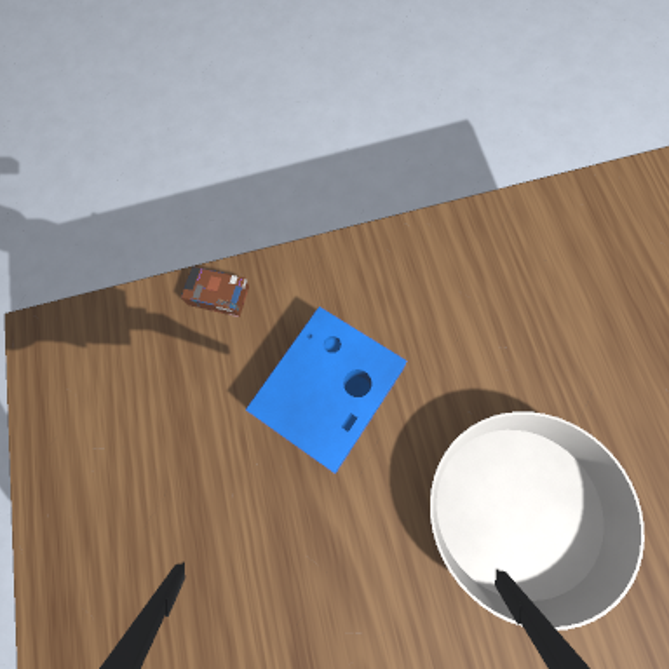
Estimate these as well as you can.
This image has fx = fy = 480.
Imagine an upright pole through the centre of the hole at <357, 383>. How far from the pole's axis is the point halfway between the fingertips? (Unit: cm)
10 cm
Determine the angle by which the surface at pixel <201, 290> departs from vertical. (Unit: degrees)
89 degrees
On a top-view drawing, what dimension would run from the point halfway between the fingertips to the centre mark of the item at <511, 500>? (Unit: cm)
13 cm
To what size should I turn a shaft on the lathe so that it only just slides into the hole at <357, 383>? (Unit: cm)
2 cm
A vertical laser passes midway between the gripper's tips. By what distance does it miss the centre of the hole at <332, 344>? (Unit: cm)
14 cm
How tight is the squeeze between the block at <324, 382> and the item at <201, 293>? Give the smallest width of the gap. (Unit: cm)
6 cm
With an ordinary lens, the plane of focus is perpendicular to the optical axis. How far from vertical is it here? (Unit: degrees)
73 degrees
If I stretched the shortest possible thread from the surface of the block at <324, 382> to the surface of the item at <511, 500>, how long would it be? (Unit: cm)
6 cm
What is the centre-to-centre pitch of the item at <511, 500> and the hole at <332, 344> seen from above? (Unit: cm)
19 cm
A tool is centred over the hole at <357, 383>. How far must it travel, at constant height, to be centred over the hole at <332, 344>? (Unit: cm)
4 cm
